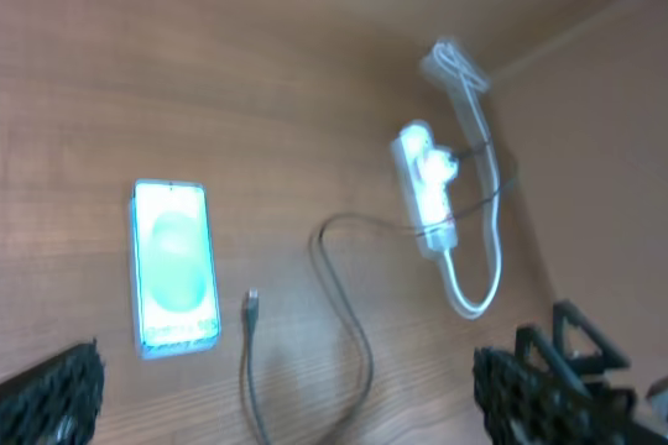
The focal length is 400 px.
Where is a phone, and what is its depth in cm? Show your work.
Pixel: (176, 296)
Edge pixels: (167, 182), (179, 354)
Apparent size = √((179 - 167)² + (354 - 182)²) = 172 px
Actual size ≈ 16.0 cm
Distance from the camera = focal length · actual size / apparent size = 400 · 16.0 / 172 = 37.2 cm
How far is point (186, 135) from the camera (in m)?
0.428
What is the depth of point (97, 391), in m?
0.094
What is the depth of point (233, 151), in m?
0.460
